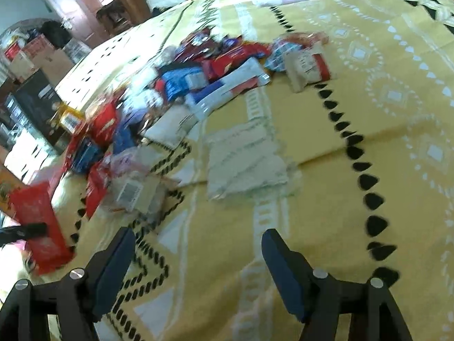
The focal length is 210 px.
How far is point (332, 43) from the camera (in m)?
0.233
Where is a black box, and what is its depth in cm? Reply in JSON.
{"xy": [33, 101], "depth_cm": 31.5}
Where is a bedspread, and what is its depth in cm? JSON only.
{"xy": [354, 187], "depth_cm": 13.0}
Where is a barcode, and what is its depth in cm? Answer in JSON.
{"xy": [133, 191], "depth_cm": 19.1}
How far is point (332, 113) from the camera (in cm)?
17.8
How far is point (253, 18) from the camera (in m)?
0.401
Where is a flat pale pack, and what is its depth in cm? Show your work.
Pixel: (247, 163)
Edge pixels: (208, 164), (277, 150)
Size in pixels = sqrt((277 - 208)^2 + (164 - 150)^2) = 70 px
Real size ≈ 6.4 cm
Depth = focal length * real size / size in pixels = 210 * 6.4 / 70 = 19.2 cm
